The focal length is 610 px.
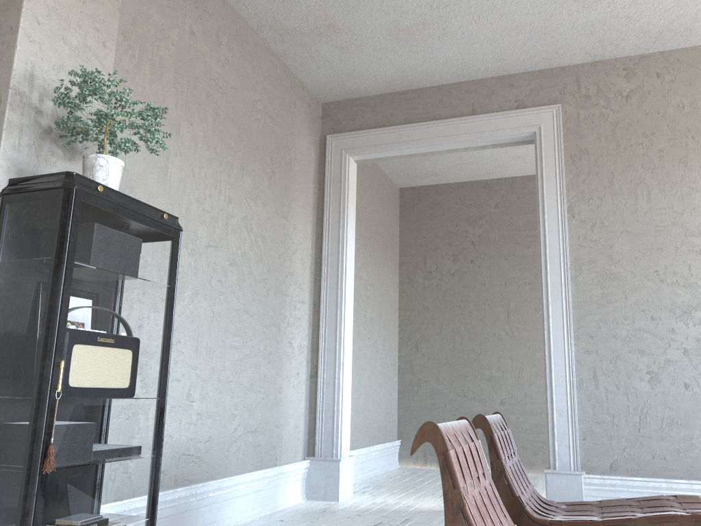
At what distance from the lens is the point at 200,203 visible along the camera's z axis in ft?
11.7

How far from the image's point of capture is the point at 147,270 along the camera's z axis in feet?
7.24

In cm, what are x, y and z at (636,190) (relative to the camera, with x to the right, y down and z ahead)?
(186, -52, 433)

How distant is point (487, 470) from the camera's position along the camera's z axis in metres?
2.13

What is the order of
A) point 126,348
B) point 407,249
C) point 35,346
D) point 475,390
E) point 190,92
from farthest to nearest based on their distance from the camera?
point 407,249 → point 475,390 → point 190,92 → point 126,348 → point 35,346

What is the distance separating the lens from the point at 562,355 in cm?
424

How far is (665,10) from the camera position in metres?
4.01

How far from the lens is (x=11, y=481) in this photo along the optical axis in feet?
5.71

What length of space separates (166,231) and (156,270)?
0.16 metres

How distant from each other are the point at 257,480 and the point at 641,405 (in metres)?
2.59

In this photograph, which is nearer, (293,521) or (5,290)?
(5,290)

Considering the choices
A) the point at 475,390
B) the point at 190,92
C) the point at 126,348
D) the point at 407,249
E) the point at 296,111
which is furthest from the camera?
the point at 407,249

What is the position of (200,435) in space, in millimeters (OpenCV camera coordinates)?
(-1004, 987, 3463)

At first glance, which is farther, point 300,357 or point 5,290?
point 300,357

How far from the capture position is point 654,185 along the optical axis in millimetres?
4302

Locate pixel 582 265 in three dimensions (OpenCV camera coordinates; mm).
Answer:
(1479, 17, 4349)

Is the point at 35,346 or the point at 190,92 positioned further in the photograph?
the point at 190,92

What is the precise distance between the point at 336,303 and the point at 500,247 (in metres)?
2.75

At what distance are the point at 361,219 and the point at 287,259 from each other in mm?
1729

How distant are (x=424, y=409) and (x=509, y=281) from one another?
1735 millimetres

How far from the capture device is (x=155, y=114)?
2419 mm

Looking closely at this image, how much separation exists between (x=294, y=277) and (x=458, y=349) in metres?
2.84

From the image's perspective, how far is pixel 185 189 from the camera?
3455 millimetres
